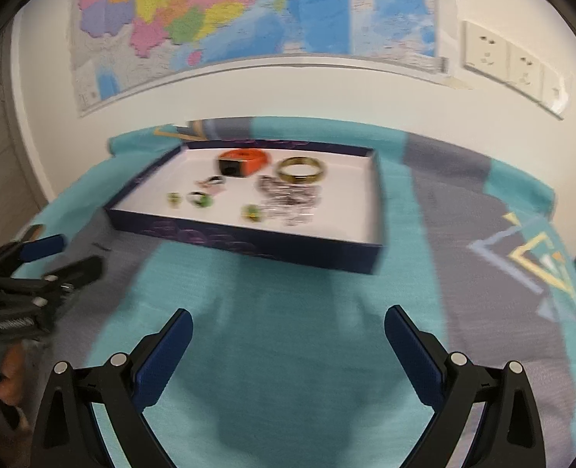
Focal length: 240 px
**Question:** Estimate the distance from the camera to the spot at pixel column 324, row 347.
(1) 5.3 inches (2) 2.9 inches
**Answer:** 1

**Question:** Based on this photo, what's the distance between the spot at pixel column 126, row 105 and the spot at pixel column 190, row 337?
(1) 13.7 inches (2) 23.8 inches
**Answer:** 2

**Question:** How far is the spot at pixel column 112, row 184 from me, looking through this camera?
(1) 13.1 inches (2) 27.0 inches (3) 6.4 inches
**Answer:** 1

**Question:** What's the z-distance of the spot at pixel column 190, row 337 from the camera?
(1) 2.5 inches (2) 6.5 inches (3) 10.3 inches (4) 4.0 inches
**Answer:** 4

